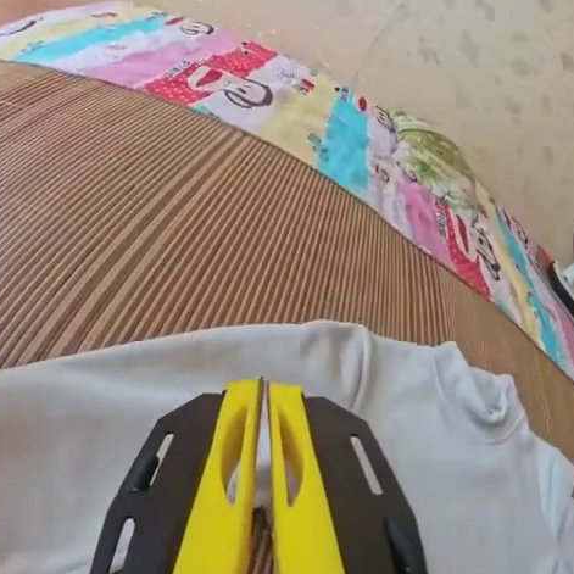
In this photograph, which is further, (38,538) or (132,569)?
(38,538)

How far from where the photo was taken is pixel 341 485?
74mm

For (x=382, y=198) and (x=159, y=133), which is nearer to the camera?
(x=159, y=133)

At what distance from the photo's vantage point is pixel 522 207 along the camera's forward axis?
44.30 inches

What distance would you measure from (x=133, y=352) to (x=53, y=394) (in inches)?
2.30

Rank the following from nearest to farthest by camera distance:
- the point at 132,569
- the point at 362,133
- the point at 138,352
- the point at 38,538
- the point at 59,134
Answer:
the point at 132,569, the point at 38,538, the point at 138,352, the point at 59,134, the point at 362,133

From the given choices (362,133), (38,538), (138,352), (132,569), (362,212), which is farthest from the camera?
(362,133)

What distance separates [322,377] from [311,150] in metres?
0.426

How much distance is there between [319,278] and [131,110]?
0.342 meters

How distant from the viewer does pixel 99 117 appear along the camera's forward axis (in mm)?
381

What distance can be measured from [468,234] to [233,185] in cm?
57.3

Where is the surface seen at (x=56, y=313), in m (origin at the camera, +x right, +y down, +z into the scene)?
(-0.158, 0.009, 0.207)

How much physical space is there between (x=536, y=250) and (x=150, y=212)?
131.0 centimetres

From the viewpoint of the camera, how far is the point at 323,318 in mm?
322

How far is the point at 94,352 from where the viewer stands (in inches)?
7.71

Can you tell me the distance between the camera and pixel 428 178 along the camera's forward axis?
30.92 inches

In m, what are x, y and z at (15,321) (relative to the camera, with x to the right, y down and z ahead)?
(-0.183, 0.010, 0.189)

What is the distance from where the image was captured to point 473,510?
251mm

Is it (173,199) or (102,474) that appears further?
(173,199)

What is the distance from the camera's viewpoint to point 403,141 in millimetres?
871

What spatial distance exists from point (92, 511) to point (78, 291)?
0.153 meters

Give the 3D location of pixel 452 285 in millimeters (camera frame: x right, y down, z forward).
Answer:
(262, -14, 521)

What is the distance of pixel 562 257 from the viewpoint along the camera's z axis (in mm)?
1180
